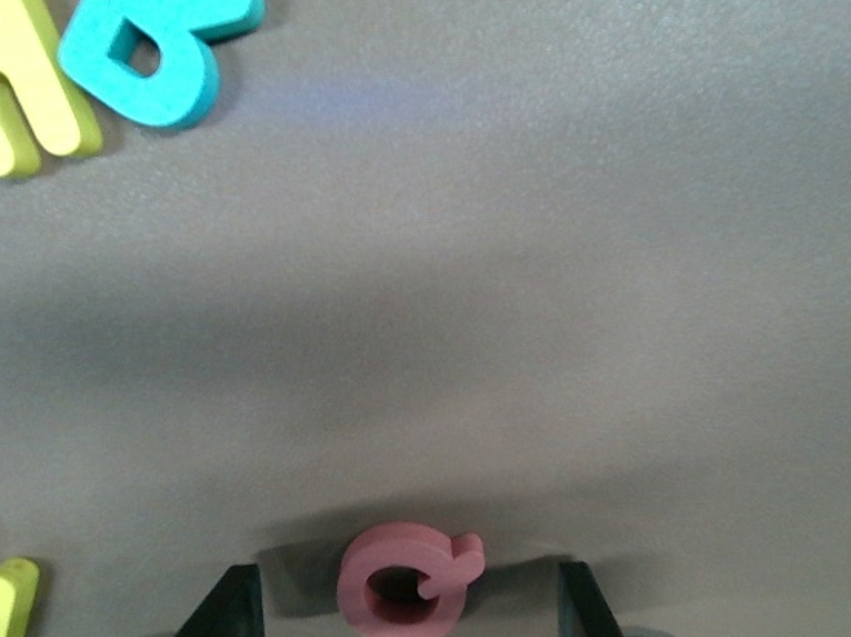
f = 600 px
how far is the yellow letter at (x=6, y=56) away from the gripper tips Roughly 14.7 centimetres
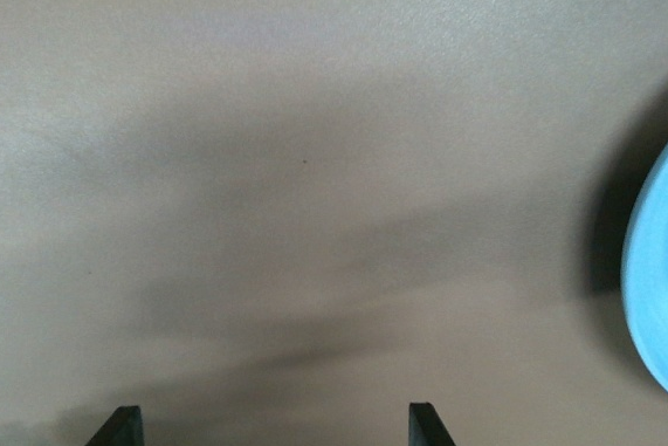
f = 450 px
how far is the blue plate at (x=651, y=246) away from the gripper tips Roughly 17.2 centimetres
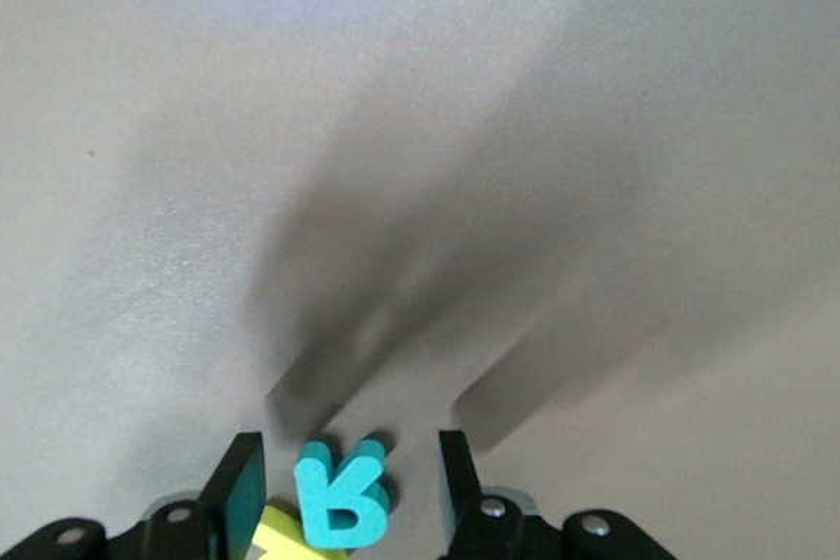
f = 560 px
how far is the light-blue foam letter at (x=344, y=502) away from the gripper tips Roughly 1.4 centimetres
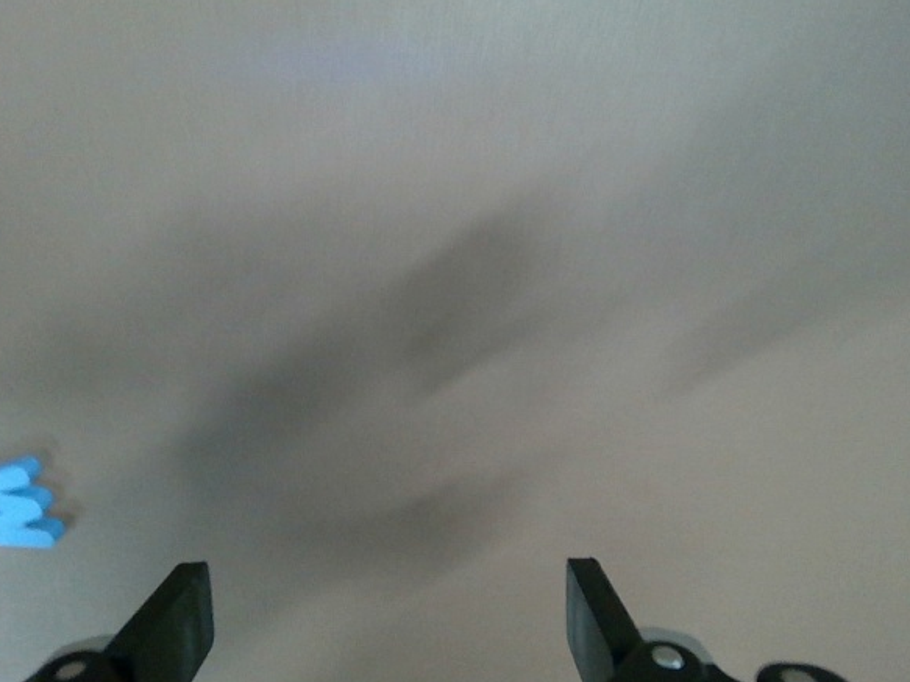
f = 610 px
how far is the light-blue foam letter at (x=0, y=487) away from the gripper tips Roughly 16.9 centimetres
